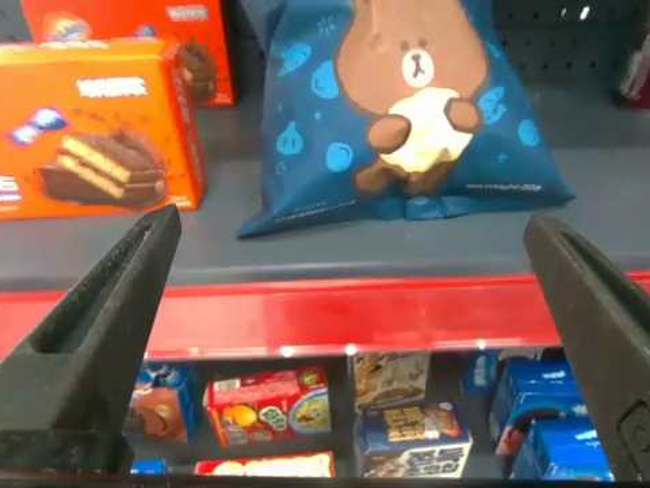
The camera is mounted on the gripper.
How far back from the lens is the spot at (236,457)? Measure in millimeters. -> roughly 542 mm
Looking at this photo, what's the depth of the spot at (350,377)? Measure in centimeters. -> roughly 58.4 cm
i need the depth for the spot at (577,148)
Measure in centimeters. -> roughly 35.1 cm
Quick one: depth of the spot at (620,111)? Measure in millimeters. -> roughly 408 mm
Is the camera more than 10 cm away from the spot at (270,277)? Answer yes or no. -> yes
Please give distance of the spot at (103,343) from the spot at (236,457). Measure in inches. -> roughly 20.8 in
